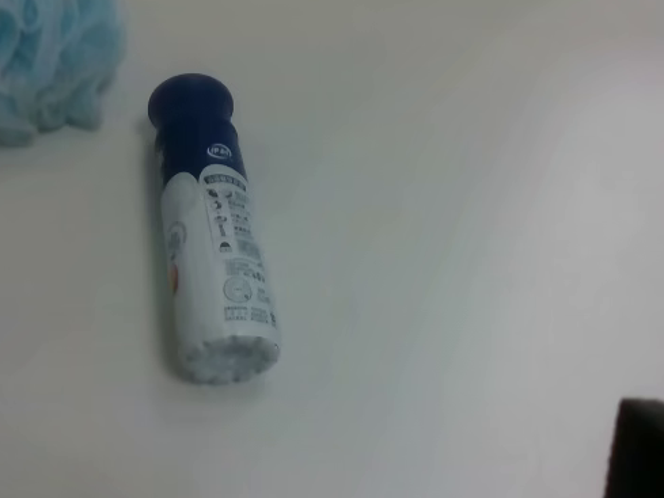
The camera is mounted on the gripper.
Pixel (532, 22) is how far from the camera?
Approx. 57cm.

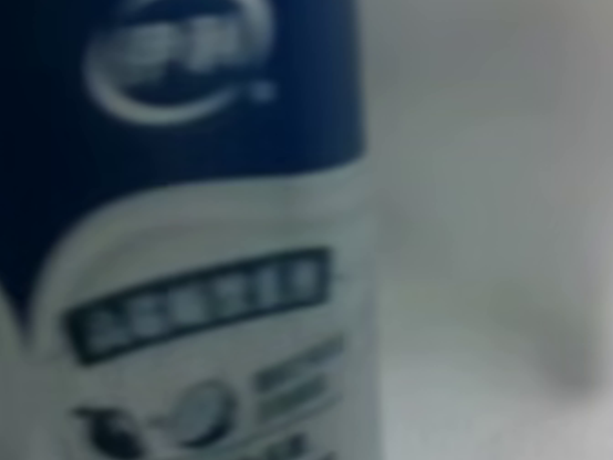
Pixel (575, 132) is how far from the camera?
Approx. 13cm.

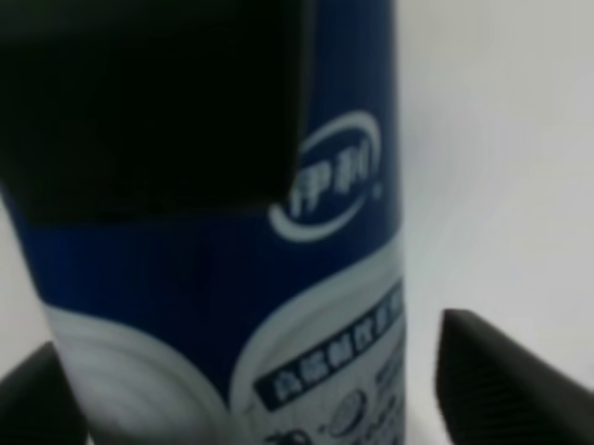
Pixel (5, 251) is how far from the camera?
Approx. 28cm.

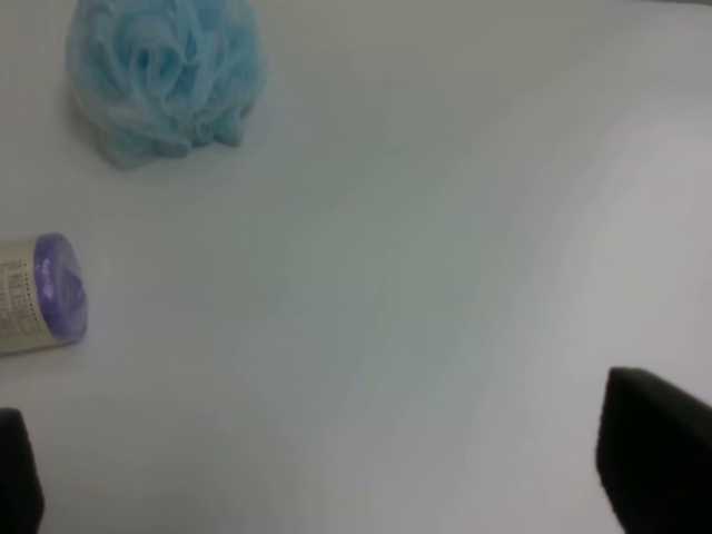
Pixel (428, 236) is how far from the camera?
Approx. 46cm.

